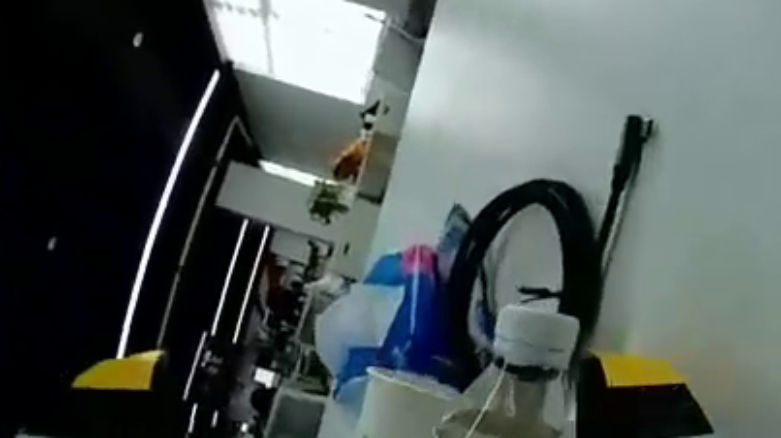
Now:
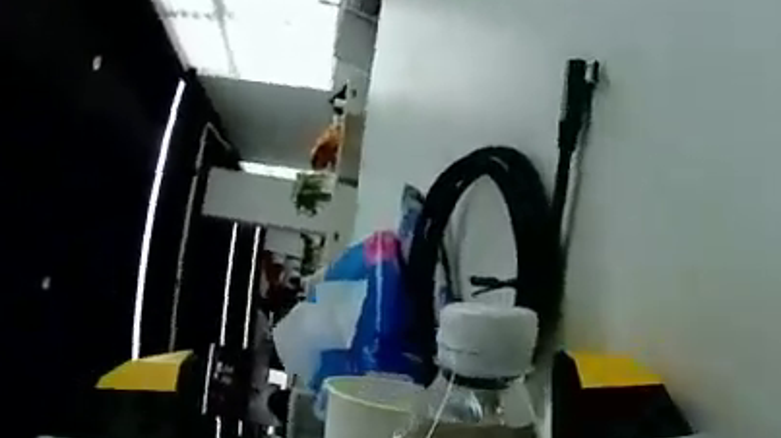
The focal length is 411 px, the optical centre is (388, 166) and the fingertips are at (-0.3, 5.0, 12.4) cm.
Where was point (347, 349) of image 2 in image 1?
[379, 348]
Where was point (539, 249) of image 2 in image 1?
[583, 272]
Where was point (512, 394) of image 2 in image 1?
[553, 388]
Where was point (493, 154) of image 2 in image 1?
[548, 186]
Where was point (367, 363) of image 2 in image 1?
[396, 362]
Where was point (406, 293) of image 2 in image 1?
[441, 302]
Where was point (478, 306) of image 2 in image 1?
[530, 308]
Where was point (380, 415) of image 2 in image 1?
[426, 399]
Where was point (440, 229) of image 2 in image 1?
[482, 250]
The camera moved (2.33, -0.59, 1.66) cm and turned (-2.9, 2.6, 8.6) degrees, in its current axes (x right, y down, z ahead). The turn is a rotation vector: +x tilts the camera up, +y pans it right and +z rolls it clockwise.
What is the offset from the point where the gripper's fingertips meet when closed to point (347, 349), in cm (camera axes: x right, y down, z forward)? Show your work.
Match in image 1: (379, 348)
Lens distortion: too large to triangulate
Depth ≈ 26.5 cm
Right of the camera ≈ -2.8 cm
Down from the camera ≈ 12.7 cm
From the fingertips = (right, down, depth) - fingertips = (-2.8, 12.7, 26.5) - (-0.3, 5.0, 12.4) = (-2.5, 7.7, 14.1) cm
Between the fingers? no
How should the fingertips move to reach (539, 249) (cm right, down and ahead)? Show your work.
Match in image 1: (583, 272)
Lens distortion: too large to triangulate
Depth ≈ 14.8 cm
Right of the camera ≈ 5.8 cm
Down from the camera ≈ 3.2 cm
From the fingertips = (right, down, depth) - fingertips = (5.8, 3.2, 14.8) - (-0.3, 5.0, 12.4) = (6.1, -1.8, 2.4) cm
Between the fingers? no
